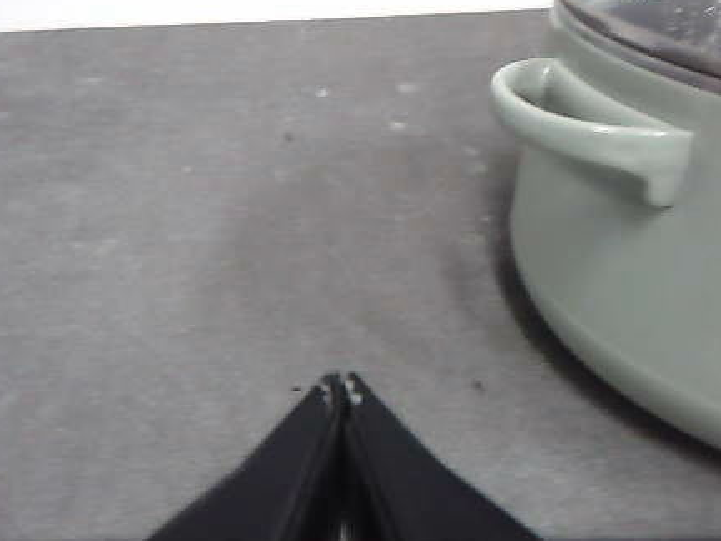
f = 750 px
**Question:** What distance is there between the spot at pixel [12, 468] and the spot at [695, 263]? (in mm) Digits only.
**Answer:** 240

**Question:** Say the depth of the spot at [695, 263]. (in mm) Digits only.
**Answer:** 229

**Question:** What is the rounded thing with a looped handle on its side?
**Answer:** It looks like a cooking pot.

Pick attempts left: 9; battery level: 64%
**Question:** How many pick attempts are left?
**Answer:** 9 attempts

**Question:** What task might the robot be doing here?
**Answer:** Possibly reaching toward the cookware

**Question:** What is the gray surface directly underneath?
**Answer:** The pale green object with a handle is resting on the gray surface.

